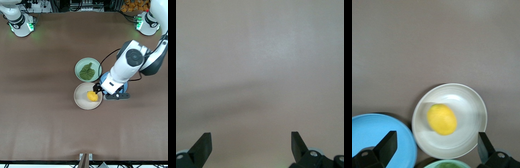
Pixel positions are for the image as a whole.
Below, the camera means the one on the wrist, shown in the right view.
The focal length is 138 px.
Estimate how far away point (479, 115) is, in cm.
37.2
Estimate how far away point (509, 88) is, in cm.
40.7
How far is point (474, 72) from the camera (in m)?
0.383
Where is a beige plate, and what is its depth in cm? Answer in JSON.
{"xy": [472, 106], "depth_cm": 37.2}
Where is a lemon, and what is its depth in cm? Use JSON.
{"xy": [442, 119], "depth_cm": 30.5}
